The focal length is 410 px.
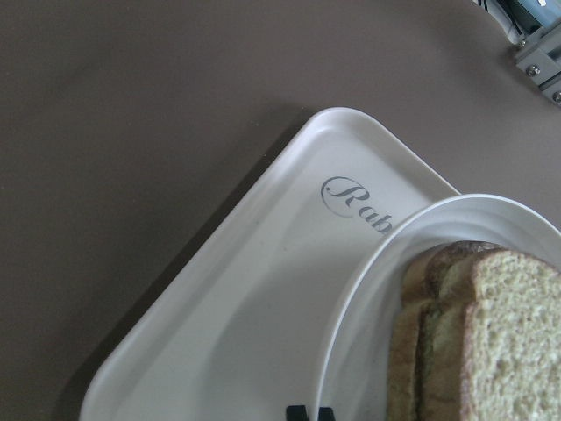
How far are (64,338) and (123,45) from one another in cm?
14.7

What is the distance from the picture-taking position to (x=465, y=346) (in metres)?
0.15

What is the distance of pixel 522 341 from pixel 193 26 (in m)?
0.23

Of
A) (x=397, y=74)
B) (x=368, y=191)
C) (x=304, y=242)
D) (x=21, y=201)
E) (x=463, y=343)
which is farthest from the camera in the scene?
(x=397, y=74)

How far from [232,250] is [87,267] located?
0.06 metres

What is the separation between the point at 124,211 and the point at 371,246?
0.13 m

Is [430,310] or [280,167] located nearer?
[430,310]

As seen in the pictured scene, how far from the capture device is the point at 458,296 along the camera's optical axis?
163 millimetres

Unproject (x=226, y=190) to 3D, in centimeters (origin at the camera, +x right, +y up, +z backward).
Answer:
(-2.8, 1.1, -20.8)

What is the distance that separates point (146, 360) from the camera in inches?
6.59

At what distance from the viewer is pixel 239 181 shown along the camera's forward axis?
21.3 cm

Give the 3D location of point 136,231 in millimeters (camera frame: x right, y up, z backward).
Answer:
(-65, -9, -185)

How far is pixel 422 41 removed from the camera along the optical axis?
312 mm

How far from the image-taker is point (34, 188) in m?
0.17

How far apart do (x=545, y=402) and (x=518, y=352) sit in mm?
21

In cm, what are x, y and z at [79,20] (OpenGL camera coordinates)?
(-10.3, 9.9, -20.8)

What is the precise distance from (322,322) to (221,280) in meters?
0.06

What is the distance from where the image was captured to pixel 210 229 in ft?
0.65

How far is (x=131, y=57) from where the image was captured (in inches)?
8.37

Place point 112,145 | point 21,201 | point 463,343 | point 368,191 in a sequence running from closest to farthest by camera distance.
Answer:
point 463,343
point 21,201
point 112,145
point 368,191

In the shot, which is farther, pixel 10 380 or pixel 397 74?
pixel 397 74

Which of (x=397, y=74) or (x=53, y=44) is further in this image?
(x=397, y=74)

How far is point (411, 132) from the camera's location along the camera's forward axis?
0.899 feet
